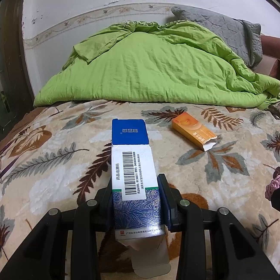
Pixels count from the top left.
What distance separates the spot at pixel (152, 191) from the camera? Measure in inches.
3.5 in
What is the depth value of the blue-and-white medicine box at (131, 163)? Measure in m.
0.102 m
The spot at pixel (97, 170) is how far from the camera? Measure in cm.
21.5 cm
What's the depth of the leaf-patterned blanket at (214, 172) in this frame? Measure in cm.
20.1 cm
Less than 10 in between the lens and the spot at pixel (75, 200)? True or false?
True
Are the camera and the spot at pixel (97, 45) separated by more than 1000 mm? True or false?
False
